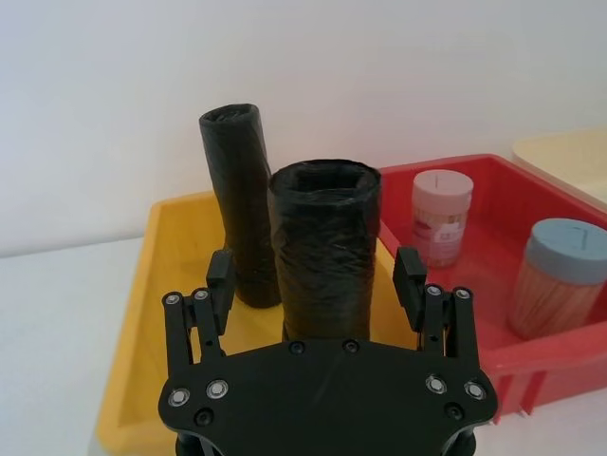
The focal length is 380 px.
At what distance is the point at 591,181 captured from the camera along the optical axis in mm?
463

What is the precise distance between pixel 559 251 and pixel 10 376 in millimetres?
394

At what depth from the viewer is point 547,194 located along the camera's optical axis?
1.078 feet

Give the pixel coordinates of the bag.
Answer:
[322,238]

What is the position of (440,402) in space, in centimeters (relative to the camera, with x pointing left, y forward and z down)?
(-3.7, 10.1, 4.9)

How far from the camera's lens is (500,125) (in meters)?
0.473

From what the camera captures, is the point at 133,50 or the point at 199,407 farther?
the point at 133,50

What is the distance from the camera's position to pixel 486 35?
1.353ft

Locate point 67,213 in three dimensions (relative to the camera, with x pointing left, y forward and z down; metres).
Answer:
(0.256, 0.399, -0.010)

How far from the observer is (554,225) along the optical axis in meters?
0.255

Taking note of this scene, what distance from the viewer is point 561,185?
33.0cm

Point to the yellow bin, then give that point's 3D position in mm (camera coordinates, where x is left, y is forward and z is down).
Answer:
(143,314), at (98, 225, 56)

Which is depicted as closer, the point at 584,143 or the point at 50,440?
the point at 50,440

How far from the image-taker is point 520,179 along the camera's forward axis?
1.180 feet

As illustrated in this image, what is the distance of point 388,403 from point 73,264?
15.33 inches

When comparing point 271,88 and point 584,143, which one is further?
point 584,143

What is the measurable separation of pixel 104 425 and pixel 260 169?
171 mm

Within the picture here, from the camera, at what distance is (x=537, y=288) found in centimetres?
25.4

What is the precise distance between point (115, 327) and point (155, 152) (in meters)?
0.179
